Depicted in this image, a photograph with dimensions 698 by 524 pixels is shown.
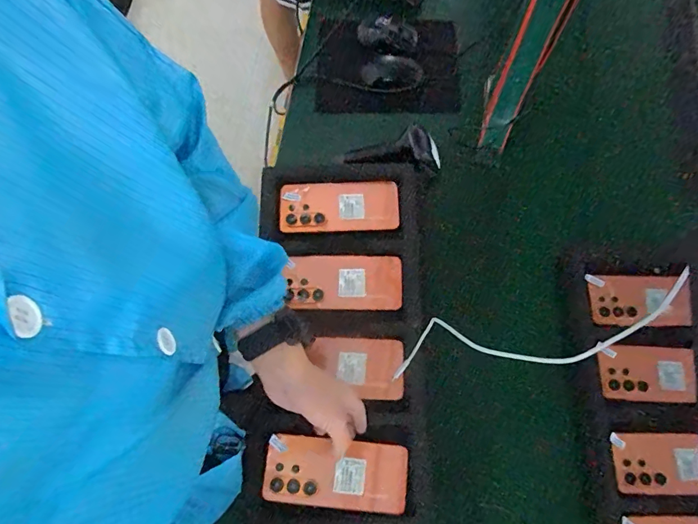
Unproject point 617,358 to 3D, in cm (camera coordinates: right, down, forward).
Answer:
(38.8, 14.0, 60.2)

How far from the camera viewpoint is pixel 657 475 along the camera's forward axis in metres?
0.539

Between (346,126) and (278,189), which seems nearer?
(278,189)

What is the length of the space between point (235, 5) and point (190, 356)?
189.4cm

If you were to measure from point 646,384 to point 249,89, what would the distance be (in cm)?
192.7

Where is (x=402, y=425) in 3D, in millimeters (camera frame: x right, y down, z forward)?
(66, 202, 512)

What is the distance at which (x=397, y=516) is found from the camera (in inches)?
18.82

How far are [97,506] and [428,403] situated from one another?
0.365 metres

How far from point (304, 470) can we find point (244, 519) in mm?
105

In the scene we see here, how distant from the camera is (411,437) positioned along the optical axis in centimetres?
50.7

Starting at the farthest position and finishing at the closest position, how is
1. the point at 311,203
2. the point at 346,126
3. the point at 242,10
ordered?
1. the point at 242,10
2. the point at 346,126
3. the point at 311,203

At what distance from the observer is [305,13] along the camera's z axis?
1.109 metres

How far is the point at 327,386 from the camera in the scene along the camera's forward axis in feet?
1.396

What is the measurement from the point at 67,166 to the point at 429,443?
18.22 inches

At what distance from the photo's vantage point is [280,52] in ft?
4.779

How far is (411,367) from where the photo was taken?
1.730 ft

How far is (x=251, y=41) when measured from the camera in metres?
1.904

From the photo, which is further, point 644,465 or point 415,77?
point 415,77

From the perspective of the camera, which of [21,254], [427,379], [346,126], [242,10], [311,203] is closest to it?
[21,254]

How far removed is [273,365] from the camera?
16.32 inches

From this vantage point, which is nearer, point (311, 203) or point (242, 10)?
point (311, 203)

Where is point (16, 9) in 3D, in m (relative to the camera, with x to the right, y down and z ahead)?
(-0.152, -0.114, 0.211)

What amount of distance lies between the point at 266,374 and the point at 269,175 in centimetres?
32.1
